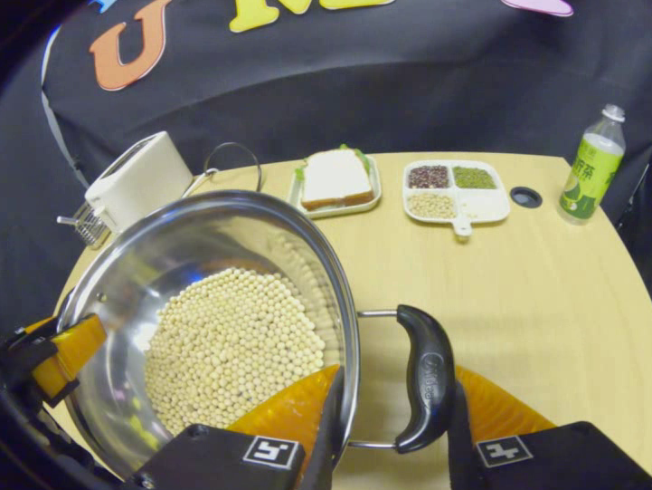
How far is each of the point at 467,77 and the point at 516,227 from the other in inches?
16.10

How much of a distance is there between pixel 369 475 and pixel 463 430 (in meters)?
0.212

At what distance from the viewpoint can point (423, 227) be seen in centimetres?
39.6

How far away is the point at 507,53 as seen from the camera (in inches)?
15.56

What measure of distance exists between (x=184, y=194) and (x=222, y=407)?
1.889ft

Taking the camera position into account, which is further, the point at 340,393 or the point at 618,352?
the point at 618,352

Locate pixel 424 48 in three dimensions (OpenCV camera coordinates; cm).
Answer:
(17.2, -46.6, 44.6)

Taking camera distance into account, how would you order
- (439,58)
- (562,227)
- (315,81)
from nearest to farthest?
1. (562,227)
2. (439,58)
3. (315,81)

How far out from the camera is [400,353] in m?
0.281

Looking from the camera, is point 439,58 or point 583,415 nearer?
point 583,415

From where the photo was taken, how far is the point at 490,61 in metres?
0.425

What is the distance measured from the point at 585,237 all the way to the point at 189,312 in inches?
20.03

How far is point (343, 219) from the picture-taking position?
0.448 metres

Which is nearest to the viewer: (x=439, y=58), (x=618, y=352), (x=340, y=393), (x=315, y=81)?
(x=340, y=393)

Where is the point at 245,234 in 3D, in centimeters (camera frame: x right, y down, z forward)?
(-6.4, -1.0, 22.4)

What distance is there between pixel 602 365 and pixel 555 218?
263 millimetres

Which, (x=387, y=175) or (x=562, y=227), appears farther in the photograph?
(x=387, y=175)

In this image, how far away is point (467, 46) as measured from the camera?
0.414m

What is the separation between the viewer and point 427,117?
57.9 centimetres

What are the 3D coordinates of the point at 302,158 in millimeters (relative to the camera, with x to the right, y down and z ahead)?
(-67, -247, 716)

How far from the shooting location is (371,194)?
433 millimetres

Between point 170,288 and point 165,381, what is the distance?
9.9 centimetres

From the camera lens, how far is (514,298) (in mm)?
279
